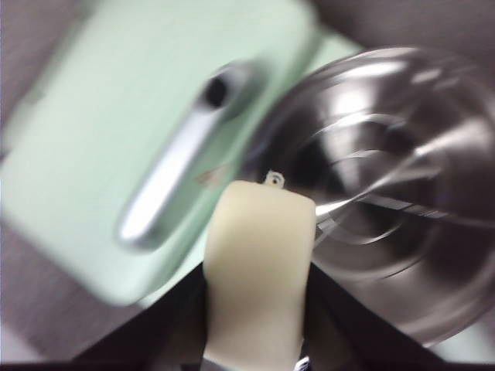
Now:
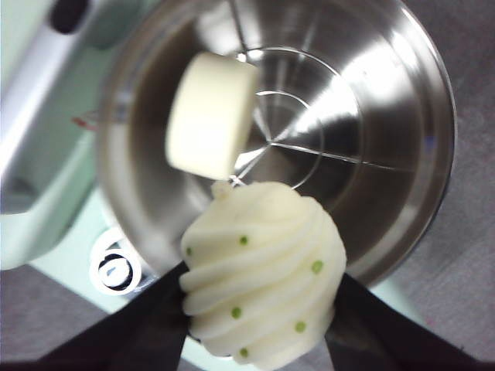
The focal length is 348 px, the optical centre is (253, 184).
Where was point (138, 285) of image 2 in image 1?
hidden
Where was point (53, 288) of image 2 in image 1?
hidden
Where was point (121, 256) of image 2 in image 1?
hidden
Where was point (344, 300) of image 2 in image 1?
on the gripper
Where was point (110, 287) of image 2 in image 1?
hidden
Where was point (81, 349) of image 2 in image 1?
on the gripper
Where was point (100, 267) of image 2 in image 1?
hidden
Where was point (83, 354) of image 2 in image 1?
on the gripper
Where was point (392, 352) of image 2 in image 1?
on the gripper
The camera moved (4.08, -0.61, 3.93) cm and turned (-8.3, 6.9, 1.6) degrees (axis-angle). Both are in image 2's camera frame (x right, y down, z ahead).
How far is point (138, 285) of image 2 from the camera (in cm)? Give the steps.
Same point in image 1: hidden, so can't triangulate
Depth by eye ≈ 22.9 cm
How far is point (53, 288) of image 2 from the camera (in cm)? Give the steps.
Same point in image 1: hidden, so can't triangulate
Depth by eye ≈ 31.2 cm
